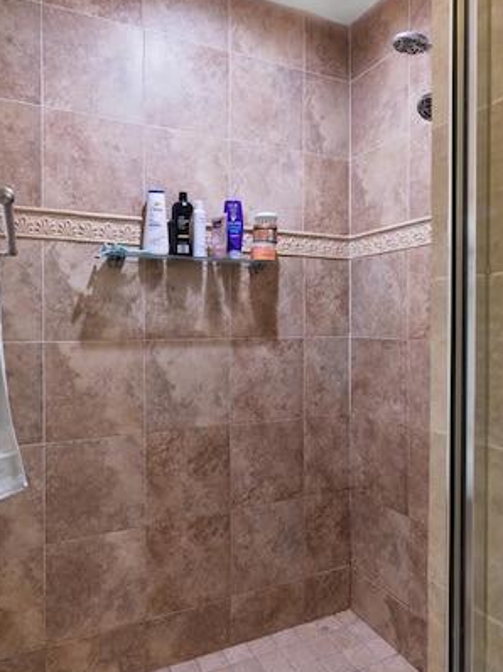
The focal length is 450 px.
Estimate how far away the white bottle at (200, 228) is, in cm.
154.0
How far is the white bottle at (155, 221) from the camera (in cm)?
148.8
